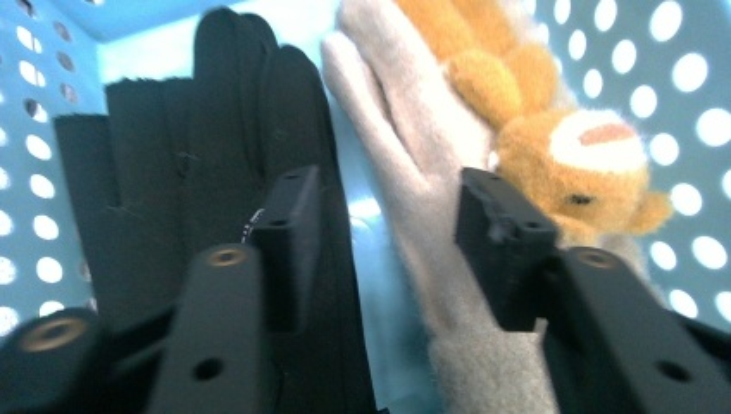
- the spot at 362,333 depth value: 13.6 centimeters
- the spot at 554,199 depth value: 9.6 centimeters
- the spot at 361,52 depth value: 14.1 centimeters
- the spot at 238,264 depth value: 7.0 centimeters
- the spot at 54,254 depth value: 12.8 centimeters
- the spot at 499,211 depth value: 8.0 centimeters
